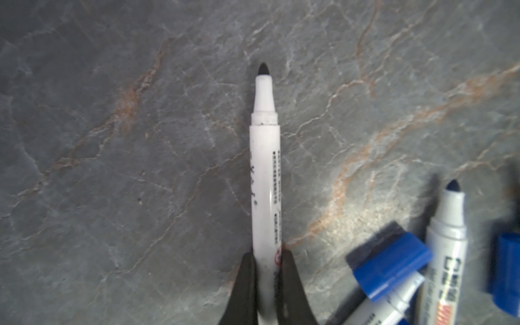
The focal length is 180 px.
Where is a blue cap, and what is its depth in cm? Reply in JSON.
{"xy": [407, 254], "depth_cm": 8.4}
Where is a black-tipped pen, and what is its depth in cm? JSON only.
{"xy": [262, 71], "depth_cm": 8.1}
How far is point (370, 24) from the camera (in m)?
0.080
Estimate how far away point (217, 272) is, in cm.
10.2
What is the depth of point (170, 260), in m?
0.102
